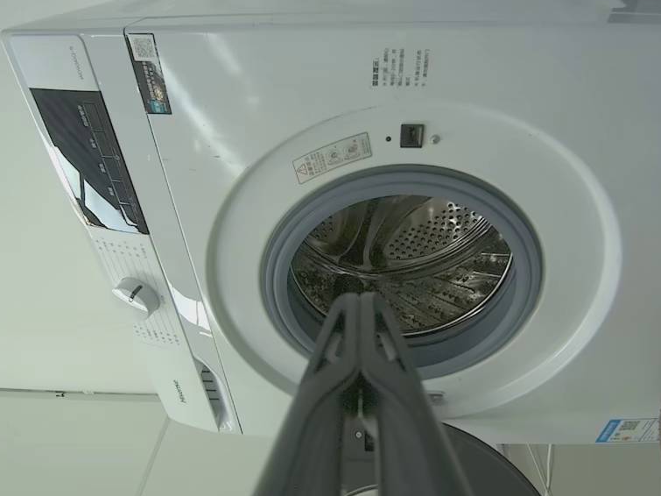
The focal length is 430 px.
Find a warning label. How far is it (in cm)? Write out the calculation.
Position in the image: (351, 148)
Endpoints: (295, 172), (369, 142)
Apparent size = √((369 − 295)² + (172 − 142)²) = 80 px
Real size ≈ 7.9 cm
Distance = focal length × real size / apparent size = 430 × 7.9 / 80 = 42.5 cm
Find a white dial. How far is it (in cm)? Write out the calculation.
Position in the image: (133, 293)
Endpoints: (123, 279), (151, 313)
Apparent size = √((151 − 123)² + (313 − 279)²) = 44 px
Real size ≈ 5.2 cm
Distance = focal length × real size / apparent size = 430 × 5.2 / 44 = 50.8 cm
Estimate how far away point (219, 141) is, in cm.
40.1
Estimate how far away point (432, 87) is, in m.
0.361
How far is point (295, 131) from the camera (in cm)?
39.1
